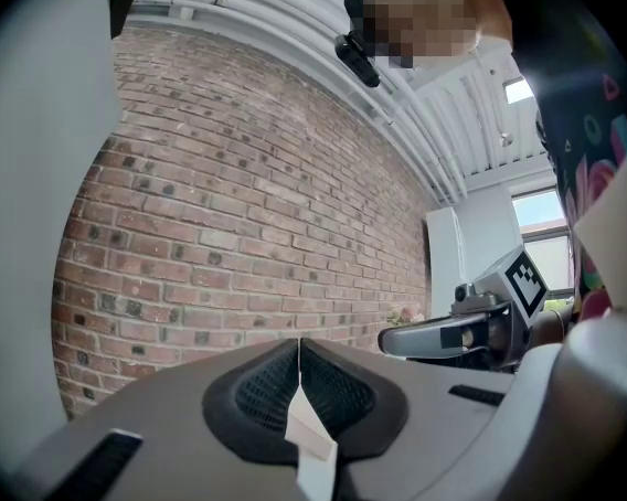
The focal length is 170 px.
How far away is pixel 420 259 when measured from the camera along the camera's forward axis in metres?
1.475

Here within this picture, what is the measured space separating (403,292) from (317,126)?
1267 millimetres

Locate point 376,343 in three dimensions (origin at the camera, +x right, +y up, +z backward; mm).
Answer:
(389, -555, -896)

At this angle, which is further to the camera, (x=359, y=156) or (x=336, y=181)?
(x=359, y=156)

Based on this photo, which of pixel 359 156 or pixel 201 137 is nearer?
pixel 201 137

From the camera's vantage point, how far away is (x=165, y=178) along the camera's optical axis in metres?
0.384

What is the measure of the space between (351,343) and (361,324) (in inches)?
4.51

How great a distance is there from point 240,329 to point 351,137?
1.326 meters

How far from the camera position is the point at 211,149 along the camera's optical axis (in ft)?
1.595

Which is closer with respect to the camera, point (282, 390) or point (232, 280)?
point (282, 390)

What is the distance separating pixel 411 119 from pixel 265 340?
214.2 centimetres

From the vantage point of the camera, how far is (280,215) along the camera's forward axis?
622 millimetres

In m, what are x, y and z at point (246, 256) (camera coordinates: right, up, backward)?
(-0.218, -0.019, -0.518)

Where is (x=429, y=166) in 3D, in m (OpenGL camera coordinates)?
(1.527, 1.106, -1.852)

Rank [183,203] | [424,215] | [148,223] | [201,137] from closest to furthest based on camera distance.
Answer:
[148,223], [183,203], [201,137], [424,215]

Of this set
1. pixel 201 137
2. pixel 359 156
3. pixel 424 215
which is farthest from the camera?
pixel 424 215

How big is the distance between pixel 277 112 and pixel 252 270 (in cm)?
79.4

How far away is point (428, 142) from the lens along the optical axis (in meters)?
1.566

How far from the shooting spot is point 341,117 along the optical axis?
3.490 ft

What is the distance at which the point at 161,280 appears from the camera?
35.1 centimetres

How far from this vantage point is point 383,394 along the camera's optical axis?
0.138 feet

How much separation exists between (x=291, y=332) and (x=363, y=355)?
1.881 ft

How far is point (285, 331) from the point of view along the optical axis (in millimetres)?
558
